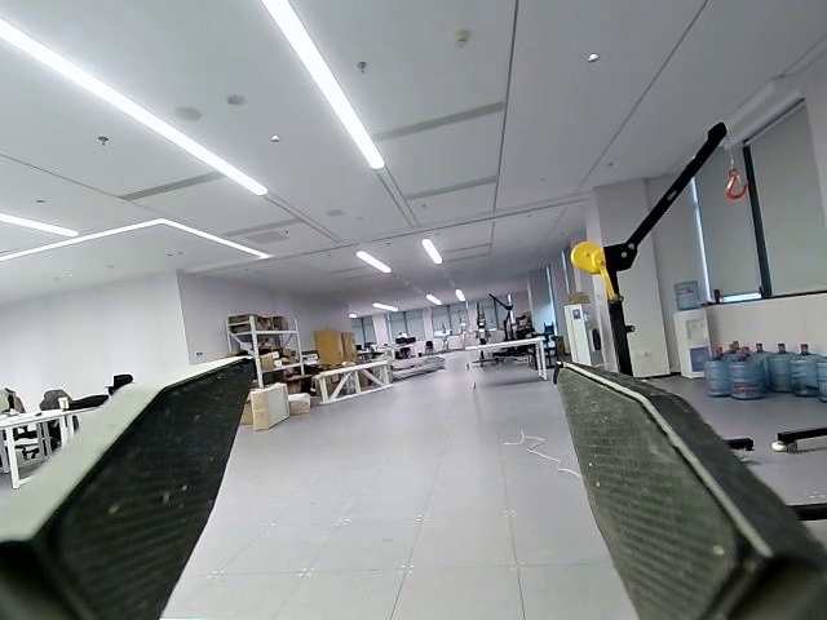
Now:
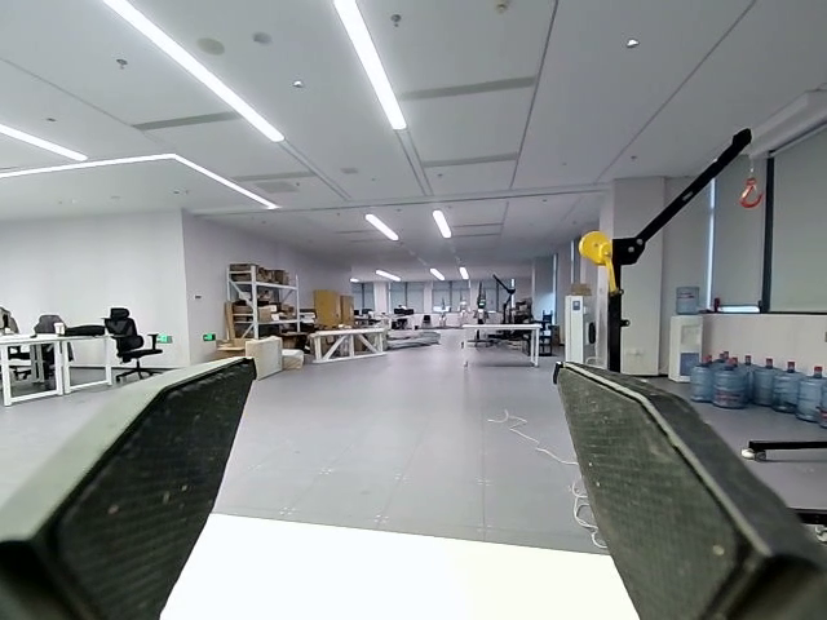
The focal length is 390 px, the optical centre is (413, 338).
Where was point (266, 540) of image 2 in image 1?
out of view
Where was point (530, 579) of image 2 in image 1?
out of view
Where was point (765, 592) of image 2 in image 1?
on the gripper
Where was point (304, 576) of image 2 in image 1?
out of view
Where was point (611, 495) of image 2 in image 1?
on the gripper
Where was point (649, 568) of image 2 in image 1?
on the gripper
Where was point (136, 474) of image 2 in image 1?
on the gripper
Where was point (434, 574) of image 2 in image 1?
out of view
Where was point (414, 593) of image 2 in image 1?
out of view
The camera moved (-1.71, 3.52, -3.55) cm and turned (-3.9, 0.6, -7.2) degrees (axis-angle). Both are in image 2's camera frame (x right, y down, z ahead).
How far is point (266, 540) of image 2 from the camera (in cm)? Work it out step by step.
Match in image 1: out of view, so can't triangulate
Depth by eye ≈ 46.2 cm
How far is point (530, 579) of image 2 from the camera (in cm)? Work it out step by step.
Match in image 1: out of view, so can't triangulate
Depth by eye ≈ 39.3 cm
